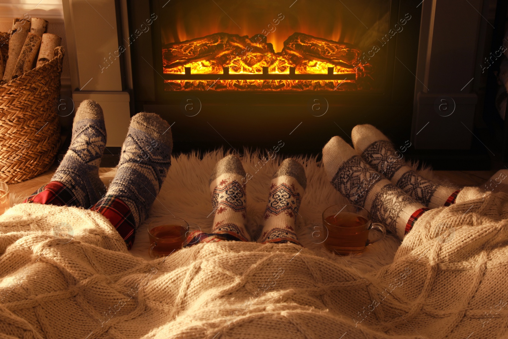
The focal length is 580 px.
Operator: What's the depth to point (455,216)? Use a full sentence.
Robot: Point (455,216) is at a depth of 87.1 centimeters.
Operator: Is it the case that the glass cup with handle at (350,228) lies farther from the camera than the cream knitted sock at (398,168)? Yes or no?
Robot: No.
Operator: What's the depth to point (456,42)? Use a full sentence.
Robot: From the viewpoint of this photo, point (456,42) is 139.5 centimeters away.
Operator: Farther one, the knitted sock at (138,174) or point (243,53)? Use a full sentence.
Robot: Checking the knitted sock at (138,174) against point (243,53), the farther from the camera turns out to be point (243,53).
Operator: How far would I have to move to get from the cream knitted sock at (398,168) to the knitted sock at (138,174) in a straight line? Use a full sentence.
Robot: From the cream knitted sock at (398,168) to the knitted sock at (138,174) it is 52.2 centimeters.
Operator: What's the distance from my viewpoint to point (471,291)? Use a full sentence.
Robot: Point (471,291) is at a depth of 79.5 centimeters.
